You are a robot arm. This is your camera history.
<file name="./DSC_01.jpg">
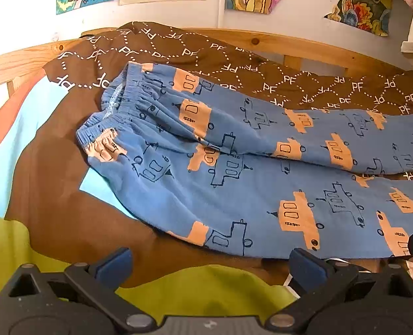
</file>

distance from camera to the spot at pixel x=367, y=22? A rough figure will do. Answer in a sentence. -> From the viewpoint of this photo, the spot at pixel x=367, y=22 is 536 millimeters away.
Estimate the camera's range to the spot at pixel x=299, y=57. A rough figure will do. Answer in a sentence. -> From the viewpoint of this photo, the spot at pixel x=299, y=57 is 599 millimeters away.
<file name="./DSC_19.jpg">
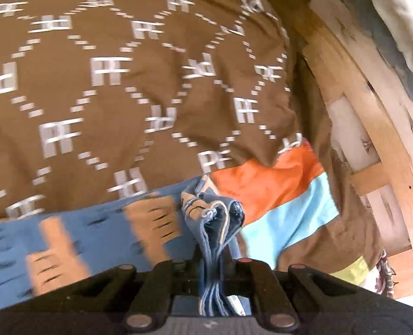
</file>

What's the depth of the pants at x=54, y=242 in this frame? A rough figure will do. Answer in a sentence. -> The depth at the pants at x=54, y=242 is 153 millimeters.
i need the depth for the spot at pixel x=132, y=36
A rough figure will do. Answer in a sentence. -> The distance between the lens and the spot at pixel x=132, y=36 is 204 millimeters.
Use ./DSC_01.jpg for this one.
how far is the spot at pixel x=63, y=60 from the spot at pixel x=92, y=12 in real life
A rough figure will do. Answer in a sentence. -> distance from the spot at pixel x=92, y=12 to the spot at pixel x=63, y=60 is roughly 514 millimeters
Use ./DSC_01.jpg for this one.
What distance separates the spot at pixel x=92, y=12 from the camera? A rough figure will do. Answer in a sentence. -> The spot at pixel x=92, y=12 is at a depth of 674 millimeters.
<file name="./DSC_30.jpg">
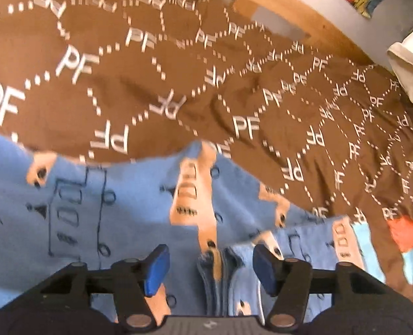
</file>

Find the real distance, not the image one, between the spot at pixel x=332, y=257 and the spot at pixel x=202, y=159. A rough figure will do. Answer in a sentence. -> In the real scene, the spot at pixel x=332, y=257 and the spot at pixel x=202, y=159 are separated by 179 millimeters, point to point.
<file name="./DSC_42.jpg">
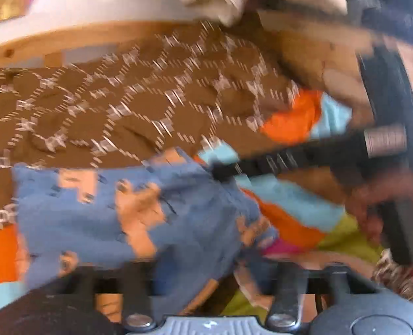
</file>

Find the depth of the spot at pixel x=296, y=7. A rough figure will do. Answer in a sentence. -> From the viewpoint of this photo, the spot at pixel x=296, y=7 is 522 millimeters away.
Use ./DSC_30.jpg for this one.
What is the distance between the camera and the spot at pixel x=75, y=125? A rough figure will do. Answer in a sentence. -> From where the picture was taken, the spot at pixel x=75, y=125 is about 168 millimeters away.
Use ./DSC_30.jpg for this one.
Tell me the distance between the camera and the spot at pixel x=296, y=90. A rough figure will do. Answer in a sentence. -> The spot at pixel x=296, y=90 is at a depth of 363 millimeters.
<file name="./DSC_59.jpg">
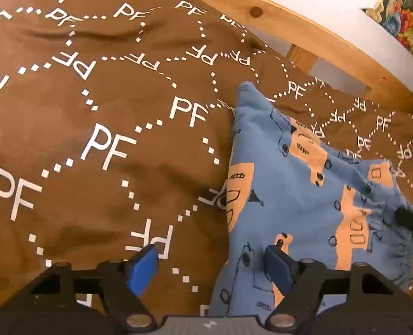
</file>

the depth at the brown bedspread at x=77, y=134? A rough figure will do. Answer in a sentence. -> The distance between the camera and the brown bedspread at x=77, y=134 comes out to 143 millimeters.
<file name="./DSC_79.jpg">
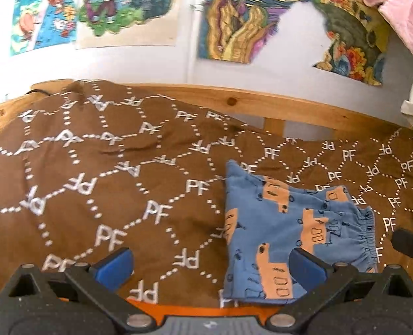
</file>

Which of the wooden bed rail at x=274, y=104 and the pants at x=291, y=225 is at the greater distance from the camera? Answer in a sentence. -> Comparing how far the wooden bed rail at x=274, y=104 and the pants at x=291, y=225 are from the camera, the farther is the wooden bed rail.
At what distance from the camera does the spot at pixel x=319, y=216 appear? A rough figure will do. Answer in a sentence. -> The depth of the spot at pixel x=319, y=216 is 316 millimeters.
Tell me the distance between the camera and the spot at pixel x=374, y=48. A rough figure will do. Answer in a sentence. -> The spot at pixel x=374, y=48 is at a depth of 528 millimeters.
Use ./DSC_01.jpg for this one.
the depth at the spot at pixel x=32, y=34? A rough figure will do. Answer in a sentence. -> The distance between the lens and the spot at pixel x=32, y=34 is 730 millimeters.
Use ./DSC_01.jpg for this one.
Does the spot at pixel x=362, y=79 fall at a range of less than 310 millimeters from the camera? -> no
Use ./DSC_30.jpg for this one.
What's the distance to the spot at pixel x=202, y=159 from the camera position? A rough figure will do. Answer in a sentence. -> The distance between the camera and the spot at pixel x=202, y=159 comes out to 206 millimeters.
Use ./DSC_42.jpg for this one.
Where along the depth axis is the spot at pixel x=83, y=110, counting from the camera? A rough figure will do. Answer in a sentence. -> The distance between the camera and the spot at pixel x=83, y=110 comes out to 338 millimeters.
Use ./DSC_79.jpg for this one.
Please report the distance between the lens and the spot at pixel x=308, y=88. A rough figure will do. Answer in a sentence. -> The spot at pixel x=308, y=88 appears at a camera distance of 582 millimeters.
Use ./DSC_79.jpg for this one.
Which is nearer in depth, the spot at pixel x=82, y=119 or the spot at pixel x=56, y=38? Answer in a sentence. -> Looking at the spot at pixel x=82, y=119 and the spot at pixel x=56, y=38, what sits nearer the lens is the spot at pixel x=82, y=119.
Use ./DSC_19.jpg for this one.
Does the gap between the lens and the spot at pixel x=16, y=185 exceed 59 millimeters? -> yes
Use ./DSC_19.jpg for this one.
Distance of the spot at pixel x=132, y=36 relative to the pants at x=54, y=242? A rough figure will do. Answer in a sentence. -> The pants at x=54, y=242 and the spot at pixel x=132, y=36 sit about 194 millimeters from each other.
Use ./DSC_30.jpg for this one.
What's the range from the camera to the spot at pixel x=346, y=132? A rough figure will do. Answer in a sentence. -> The spot at pixel x=346, y=132 appears at a camera distance of 334 millimeters.
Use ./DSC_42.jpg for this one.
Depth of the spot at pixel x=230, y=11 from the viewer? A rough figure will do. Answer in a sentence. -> The spot at pixel x=230, y=11 sits 415 millimeters from the camera.
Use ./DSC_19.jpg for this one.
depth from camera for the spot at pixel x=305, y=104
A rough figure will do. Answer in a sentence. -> The spot at pixel x=305, y=104 has a depth from the camera of 344 millimeters.
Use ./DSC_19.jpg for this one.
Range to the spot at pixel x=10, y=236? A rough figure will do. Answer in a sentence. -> The spot at pixel x=10, y=236 appears at a camera distance of 133 millimeters.
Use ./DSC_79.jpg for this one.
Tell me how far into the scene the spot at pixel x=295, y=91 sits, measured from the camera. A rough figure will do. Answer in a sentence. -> The distance between the lens and the spot at pixel x=295, y=91 is 585 millimeters.
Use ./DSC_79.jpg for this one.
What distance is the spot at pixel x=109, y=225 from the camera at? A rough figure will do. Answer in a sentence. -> The spot at pixel x=109, y=225 appears at a camera distance of 260 millimeters.
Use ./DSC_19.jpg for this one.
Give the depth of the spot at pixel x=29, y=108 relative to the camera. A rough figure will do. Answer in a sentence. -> From where the picture was taken, the spot at pixel x=29, y=108 is about 146 millimeters away.
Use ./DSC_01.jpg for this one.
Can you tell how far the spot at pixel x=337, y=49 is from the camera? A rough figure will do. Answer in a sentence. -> The distance between the lens and the spot at pixel x=337, y=49 is 558 millimeters.
